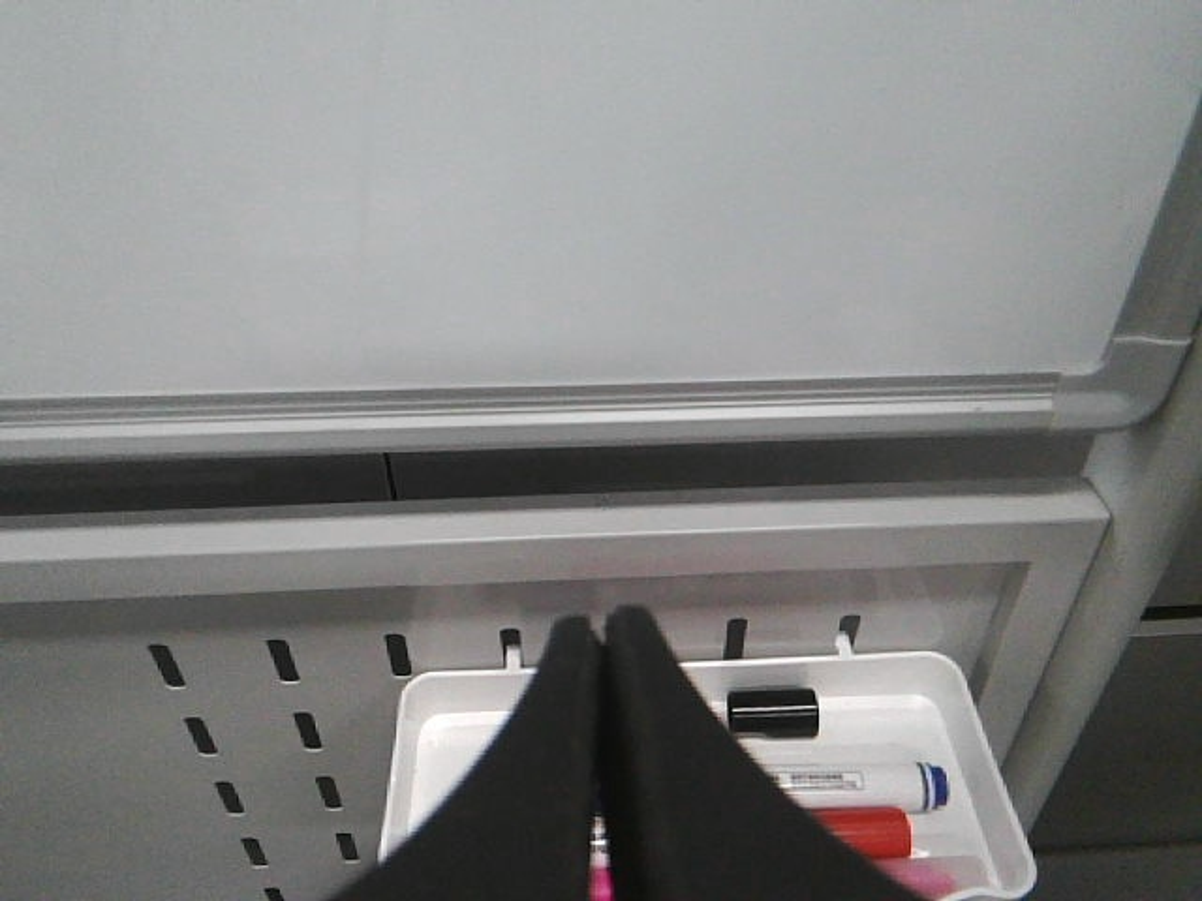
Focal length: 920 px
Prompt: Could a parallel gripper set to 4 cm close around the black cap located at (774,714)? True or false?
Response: true

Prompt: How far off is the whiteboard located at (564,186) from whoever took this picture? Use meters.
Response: 0.21 m.

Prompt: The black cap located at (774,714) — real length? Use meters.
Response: About 0.03 m, I think.

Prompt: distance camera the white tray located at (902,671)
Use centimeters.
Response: About 34 cm from the camera.

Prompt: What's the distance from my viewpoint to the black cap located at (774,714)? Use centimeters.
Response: It's roughly 33 cm from the lens.

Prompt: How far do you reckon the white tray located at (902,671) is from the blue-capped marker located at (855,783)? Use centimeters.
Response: Around 5 cm, point to point.

